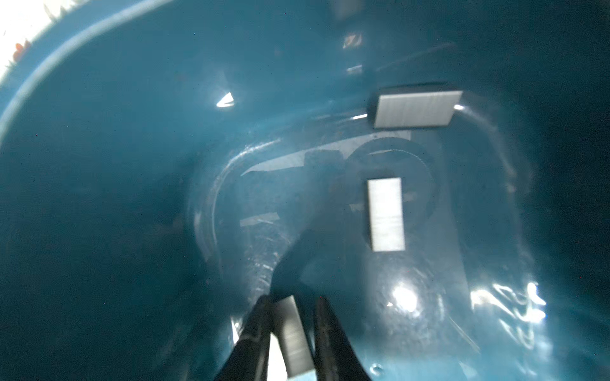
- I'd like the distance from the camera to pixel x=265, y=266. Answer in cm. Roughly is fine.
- Roughly 10 cm from the viewpoint.
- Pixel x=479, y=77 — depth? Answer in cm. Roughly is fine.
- 7 cm, roughly.
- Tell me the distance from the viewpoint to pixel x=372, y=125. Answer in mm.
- 86 mm or so.
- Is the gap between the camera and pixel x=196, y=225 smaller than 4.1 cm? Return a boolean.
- false
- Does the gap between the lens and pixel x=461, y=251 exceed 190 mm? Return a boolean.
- false
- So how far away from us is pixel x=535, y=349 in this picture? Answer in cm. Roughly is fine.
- 8 cm.
